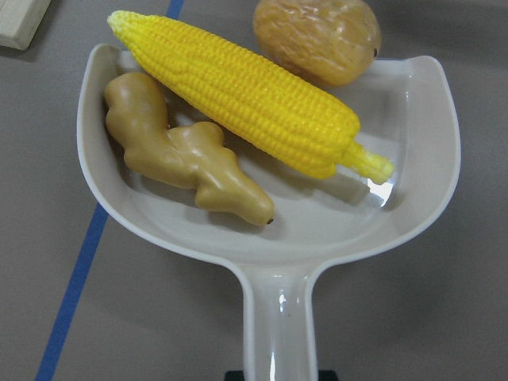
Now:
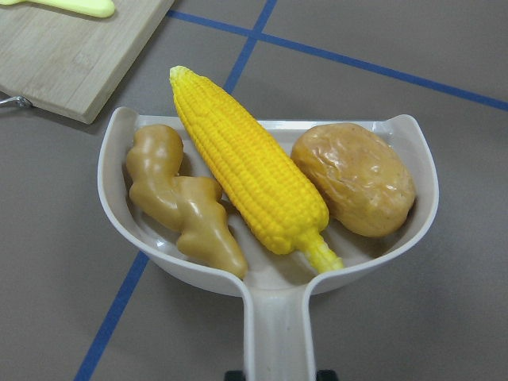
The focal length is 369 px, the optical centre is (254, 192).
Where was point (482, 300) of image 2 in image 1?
[476, 197]
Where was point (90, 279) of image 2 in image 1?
[53, 223]
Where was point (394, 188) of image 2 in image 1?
moved
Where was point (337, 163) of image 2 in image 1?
moved
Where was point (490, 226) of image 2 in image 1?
[482, 120]
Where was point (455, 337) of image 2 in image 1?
[449, 238]
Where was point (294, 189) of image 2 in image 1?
moved
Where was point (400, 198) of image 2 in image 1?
moved
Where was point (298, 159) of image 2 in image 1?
moved
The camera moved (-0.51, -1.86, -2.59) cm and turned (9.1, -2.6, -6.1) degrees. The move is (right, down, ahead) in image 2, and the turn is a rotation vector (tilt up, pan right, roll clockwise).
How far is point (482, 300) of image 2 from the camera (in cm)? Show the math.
In image 1: (476, 197)
Lens distortion: small
Without the rotation = (476, 197) rotated by (-9.1, 2.6, 6.1) degrees = (499, 283)
Parallax in x = 499 - 482 = 17 px
Pixels from centre = 499 - 254 = 245 px
Depth = (focal length * move right - pixels from centre * move ahead) / parallax = (369 * (-0.51) - 245 * (-2.59)) / 17 = (-188.19 - (-634.55)) / 17 = 446.36 / 17 = 26.3 cm
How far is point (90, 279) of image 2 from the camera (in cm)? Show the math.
In image 1: (53, 223)
Lens distortion: small
Without the rotation = (53, 223) rotated by (-9.1, 2.6, 6.1) degrees = (65, 261)
Parallax in x = 65 - 90 = -25 px
Pixels from centre = 65 - 254 = -189 px
Depth = (focal length * move right - pixels from centre * move ahead) / parallax = (369 * (-0.51) - (-189) * (-2.59)) / (-25) = (-188.19 - 489.51) / (-25) = -677.7 / (-25) = 27.1 cm
